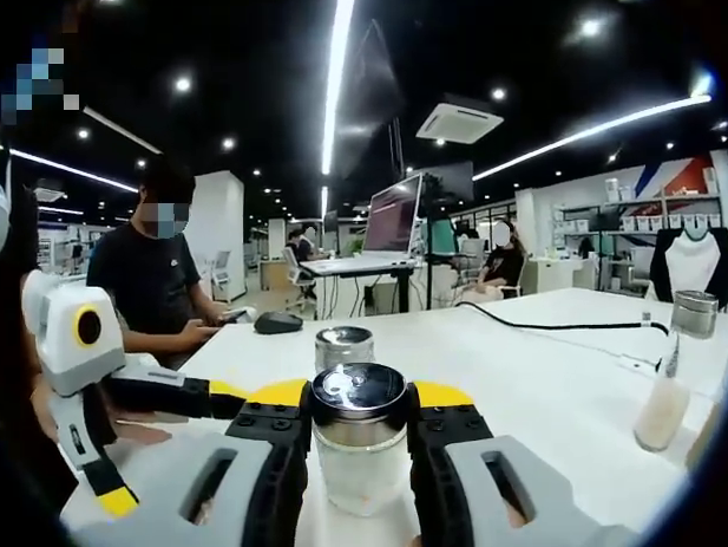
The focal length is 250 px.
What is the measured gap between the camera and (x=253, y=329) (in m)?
0.477

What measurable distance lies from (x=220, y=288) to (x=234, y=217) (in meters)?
1.817

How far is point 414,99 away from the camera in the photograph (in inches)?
98.62

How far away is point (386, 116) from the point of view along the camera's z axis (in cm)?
57.2

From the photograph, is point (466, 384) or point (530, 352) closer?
point (466, 384)

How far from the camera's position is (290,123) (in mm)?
3040

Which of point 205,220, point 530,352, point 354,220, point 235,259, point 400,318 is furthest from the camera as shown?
point 354,220

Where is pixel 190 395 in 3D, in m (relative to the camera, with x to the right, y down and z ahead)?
(-0.128, 0.091, 0.136)

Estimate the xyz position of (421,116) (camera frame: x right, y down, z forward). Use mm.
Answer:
(809, -2166, 2894)

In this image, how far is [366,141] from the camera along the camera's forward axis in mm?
730

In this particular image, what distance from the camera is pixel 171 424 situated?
150mm

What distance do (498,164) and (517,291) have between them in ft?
10.816

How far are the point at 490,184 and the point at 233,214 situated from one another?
18.686ft

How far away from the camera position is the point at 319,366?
0.180 m

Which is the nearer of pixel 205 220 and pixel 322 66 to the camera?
pixel 322 66

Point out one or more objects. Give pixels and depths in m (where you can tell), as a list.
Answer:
- black cable [551, 327]
- person [150, 282]: 0.596 m
- capped jar [693, 312]
- mouse [277, 323]: 0.459 m

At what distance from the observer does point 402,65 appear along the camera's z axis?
1.863m

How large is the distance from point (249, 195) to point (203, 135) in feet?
9.276
